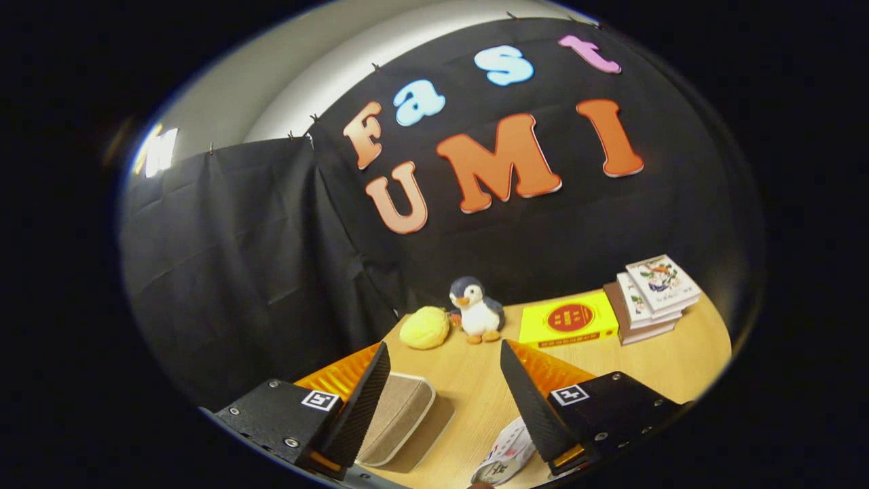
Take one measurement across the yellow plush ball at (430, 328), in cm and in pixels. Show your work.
Actual size ≈ 15.6 cm
Opposite edges: (400, 328), (451, 328)
Size in the image = 451 − 400 = 51 px
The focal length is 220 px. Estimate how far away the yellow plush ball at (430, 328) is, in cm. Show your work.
Distance from the camera = focal length × actual size ÷ size in the image = 220 × 15.6 ÷ 51 = 67.3 cm
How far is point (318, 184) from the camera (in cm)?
105.7
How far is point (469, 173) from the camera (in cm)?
71.8
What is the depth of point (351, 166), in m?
0.960
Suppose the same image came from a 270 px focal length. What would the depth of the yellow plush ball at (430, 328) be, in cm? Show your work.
Distance from the camera = focal length × actual size ÷ size in the image = 270 × 15.6 ÷ 51 = 82.6 cm
